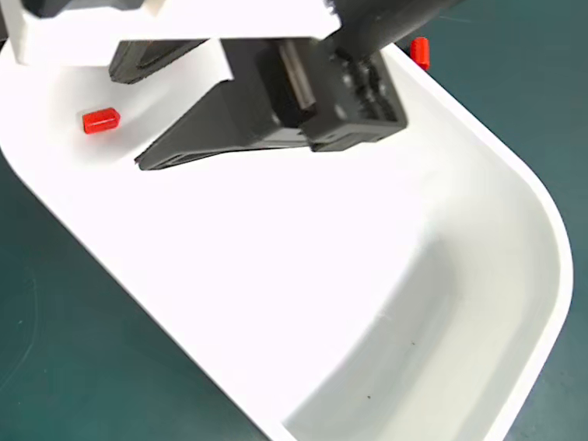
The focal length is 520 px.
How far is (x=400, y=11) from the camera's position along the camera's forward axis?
0.17 m

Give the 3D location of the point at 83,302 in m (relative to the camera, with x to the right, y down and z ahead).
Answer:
(-0.100, 0.037, 0.235)

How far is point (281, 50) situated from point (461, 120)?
0.381 feet

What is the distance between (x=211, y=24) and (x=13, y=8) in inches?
2.15

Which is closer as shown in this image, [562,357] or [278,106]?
[278,106]

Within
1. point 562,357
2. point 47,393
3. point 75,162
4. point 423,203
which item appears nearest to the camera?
point 47,393

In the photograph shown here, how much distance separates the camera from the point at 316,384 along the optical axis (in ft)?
0.88

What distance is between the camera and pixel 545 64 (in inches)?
15.32

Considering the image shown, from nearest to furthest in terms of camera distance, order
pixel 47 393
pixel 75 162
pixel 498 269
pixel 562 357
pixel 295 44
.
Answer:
pixel 295 44 → pixel 47 393 → pixel 75 162 → pixel 498 269 → pixel 562 357

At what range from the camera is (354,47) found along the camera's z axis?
178 millimetres

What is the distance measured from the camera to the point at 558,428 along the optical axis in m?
0.32

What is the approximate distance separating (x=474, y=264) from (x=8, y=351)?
0.748 feet

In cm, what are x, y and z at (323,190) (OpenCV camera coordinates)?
(1.3, -1.6, 29.7)

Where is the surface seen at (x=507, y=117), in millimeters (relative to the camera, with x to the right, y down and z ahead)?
(126, -61, 365)

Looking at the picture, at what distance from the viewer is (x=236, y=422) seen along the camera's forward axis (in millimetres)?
250

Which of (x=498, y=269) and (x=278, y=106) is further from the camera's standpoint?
(x=498, y=269)

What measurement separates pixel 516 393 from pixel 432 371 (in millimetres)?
43

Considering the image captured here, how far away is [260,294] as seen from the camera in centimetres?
26.8

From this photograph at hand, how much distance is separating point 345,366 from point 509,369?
0.07 metres

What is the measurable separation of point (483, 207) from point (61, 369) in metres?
0.21

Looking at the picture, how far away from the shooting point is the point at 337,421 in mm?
267

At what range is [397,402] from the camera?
0.896ft
